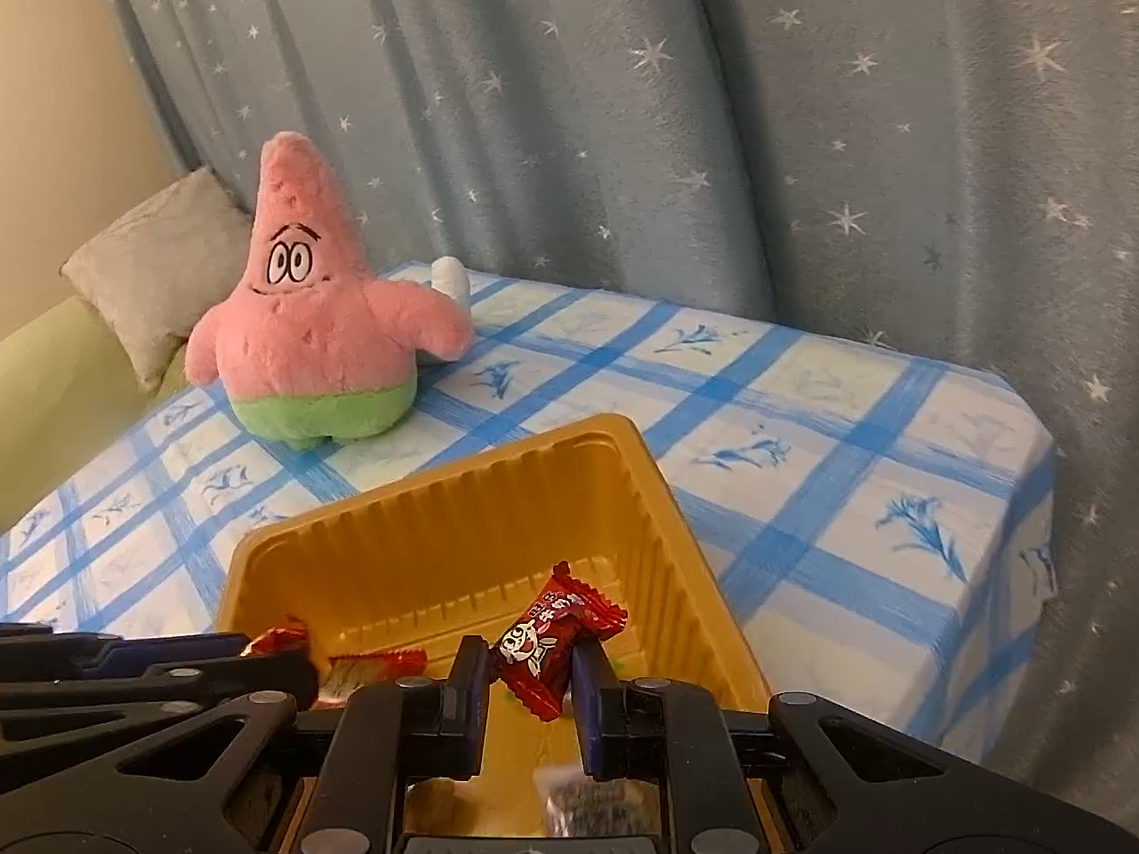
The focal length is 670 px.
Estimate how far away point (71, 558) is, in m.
0.523
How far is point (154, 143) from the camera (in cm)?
135.7
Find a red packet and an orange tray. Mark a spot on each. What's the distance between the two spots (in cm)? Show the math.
Red packet: pixel (533, 651), depth ≈ 14.2 cm
Orange tray: pixel (439, 555), depth ≈ 33.6 cm
Gap across the image ≈ 4.6 cm
Depth gap = 33.6 - 14.2 = 19.4 cm
Straight-line distance = √(gap across the image² + depth gap²) = √(4.6² + 19.4²) = 19.9 cm
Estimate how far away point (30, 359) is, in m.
1.165
